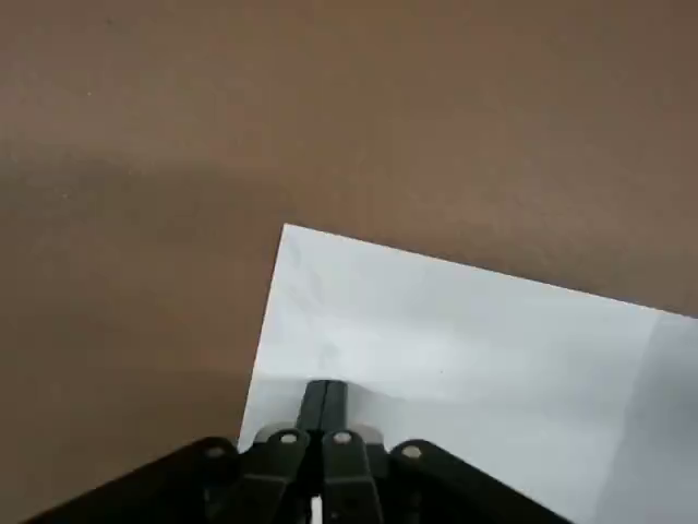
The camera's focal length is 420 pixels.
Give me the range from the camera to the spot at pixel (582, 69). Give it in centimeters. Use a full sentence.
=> In camera coordinates, the spot at pixel (582, 69) has a depth of 14.8 cm.
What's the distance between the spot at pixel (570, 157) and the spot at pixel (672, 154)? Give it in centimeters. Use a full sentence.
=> Taking depth into account, the spot at pixel (570, 157) and the spot at pixel (672, 154) are 3.9 cm apart.
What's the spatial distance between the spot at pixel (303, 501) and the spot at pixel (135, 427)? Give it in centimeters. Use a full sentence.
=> The distance separating the spot at pixel (303, 501) and the spot at pixel (135, 427) is roughly 8.0 cm.
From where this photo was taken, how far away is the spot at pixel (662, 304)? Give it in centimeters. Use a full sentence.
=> The distance from the camera to the spot at pixel (662, 304) is 16.1 cm.
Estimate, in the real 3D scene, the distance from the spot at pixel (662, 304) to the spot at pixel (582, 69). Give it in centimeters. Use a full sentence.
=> Measured in 3D, the distance from the spot at pixel (662, 304) to the spot at pixel (582, 69) is 9.3 cm.
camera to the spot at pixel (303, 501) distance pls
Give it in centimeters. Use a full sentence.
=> Seen from the camera, the spot at pixel (303, 501) lies at a depth of 11.1 cm.
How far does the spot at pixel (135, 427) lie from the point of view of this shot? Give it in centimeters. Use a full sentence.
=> The spot at pixel (135, 427) sits 15.5 cm from the camera.
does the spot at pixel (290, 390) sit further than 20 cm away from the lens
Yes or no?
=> No
